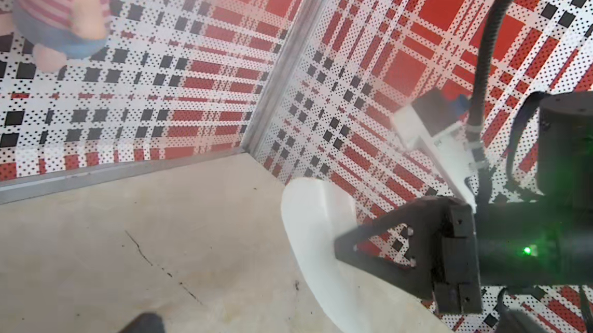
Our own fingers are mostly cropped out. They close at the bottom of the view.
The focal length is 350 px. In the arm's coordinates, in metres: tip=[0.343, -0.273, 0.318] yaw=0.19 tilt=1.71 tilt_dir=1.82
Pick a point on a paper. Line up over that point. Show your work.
Paper: pixel (319, 250)
Spot straight below the gripper: below the image
Error right in the image ≈ 0.032 m
Error up in the image ≈ 0.154 m
Image right, in the arm's axes = (cos(yaw), sin(yaw)) = (cos(0.19), sin(0.19)) = (0.982, 0.189)
Image up, in the arm's axes = (-sin(yaw), cos(yaw)) = (-0.189, 0.982)
Move = error right * image right + error up * image up = 0.032 * (0.982, 0.189) + 0.154 * (-0.189, 0.982) = (0.002, 0.157) m
Target = tip + move = (0.343, -0.273) + (0.002, 0.157) = (0.345, -0.116) m
Length of the move = sqrt(0.002^2 + 0.157^2) = 0.157 m
Already lined up (within 0.02 m)? 0.157 >= 0.02, so no
